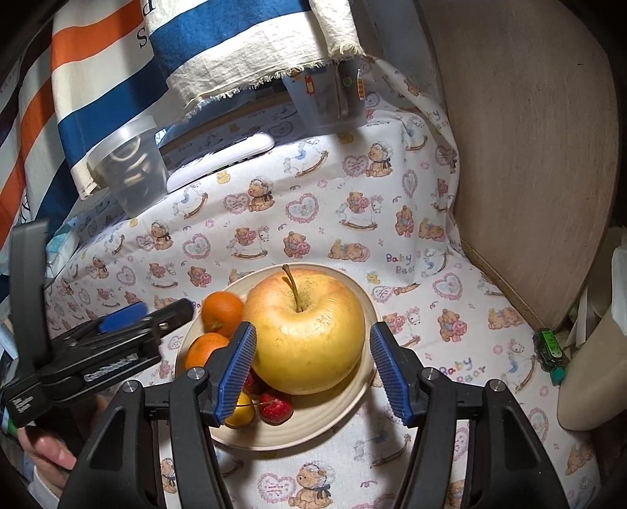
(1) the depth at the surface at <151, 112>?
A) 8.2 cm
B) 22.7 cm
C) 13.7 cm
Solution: B)
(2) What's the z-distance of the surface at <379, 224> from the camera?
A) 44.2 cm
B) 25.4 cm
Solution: B)
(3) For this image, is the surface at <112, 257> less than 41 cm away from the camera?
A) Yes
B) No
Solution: A)
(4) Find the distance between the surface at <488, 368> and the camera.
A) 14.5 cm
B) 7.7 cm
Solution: A)
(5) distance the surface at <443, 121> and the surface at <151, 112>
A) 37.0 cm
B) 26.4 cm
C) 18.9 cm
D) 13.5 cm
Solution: A)
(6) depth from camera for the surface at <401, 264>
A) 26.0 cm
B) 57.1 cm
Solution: A)
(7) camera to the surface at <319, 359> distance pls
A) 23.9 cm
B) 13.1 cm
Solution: B)
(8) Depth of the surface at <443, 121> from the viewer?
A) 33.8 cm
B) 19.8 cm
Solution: B)
